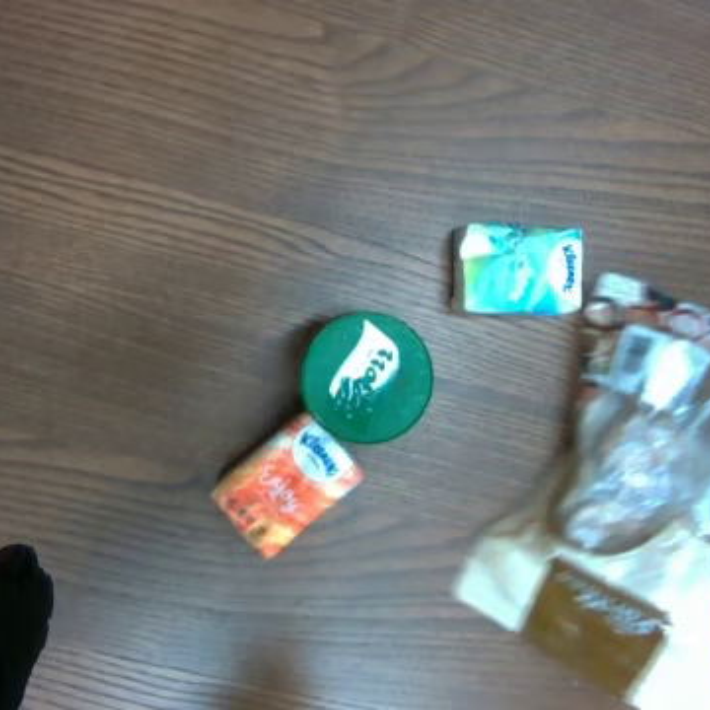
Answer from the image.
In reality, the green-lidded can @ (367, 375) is 6.3 cm wide.
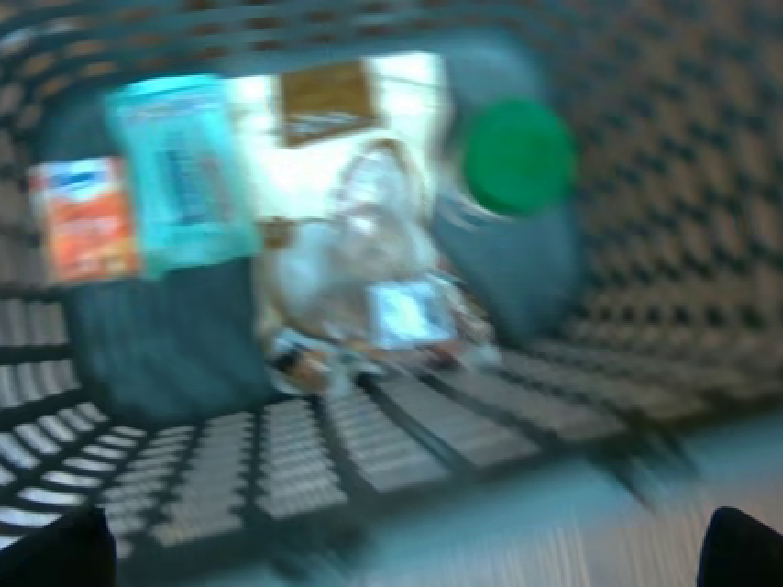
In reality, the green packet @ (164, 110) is 6.6 cm wide.
